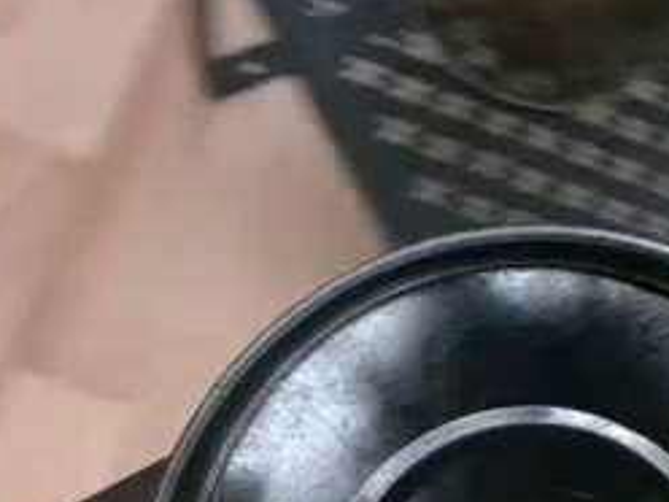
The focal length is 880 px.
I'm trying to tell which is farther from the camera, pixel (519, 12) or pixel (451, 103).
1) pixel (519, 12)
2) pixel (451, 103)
2
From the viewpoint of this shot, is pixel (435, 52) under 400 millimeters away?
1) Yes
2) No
1
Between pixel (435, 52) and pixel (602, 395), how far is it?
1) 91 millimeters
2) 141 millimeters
2
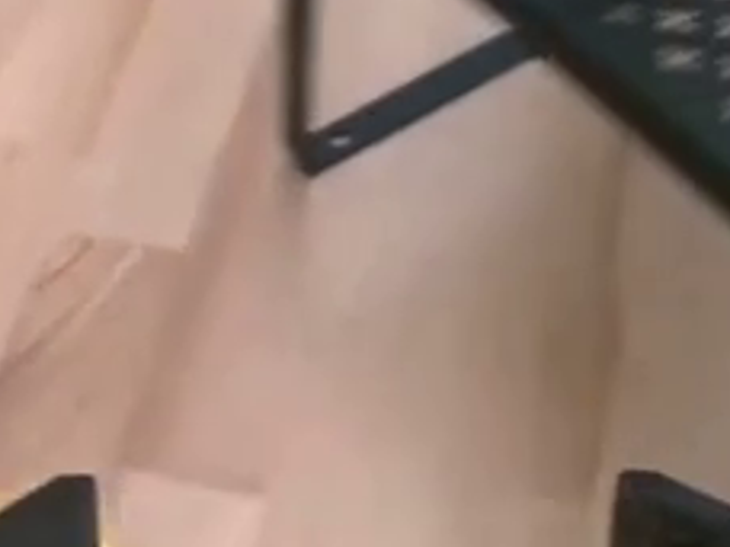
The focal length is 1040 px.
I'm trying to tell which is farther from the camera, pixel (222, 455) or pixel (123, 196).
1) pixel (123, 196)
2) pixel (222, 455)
1
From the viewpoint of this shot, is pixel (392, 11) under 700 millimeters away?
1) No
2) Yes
2
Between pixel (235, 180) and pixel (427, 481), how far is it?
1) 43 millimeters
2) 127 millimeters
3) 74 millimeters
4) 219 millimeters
2
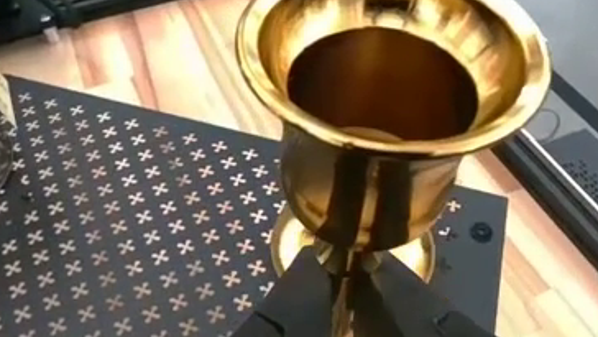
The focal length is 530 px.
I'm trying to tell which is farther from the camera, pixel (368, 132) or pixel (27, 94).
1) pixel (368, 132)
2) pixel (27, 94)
2
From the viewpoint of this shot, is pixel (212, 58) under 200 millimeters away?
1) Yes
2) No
2
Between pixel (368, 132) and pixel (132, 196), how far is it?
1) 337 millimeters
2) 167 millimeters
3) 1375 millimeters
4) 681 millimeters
2
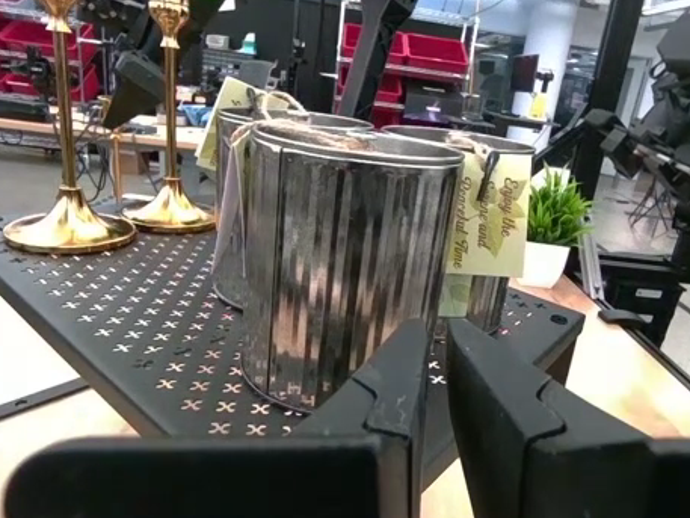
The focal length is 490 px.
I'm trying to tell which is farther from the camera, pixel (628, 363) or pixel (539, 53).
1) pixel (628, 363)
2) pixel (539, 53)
2
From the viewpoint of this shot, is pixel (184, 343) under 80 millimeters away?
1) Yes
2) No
2
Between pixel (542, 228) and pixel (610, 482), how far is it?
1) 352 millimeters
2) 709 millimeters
2
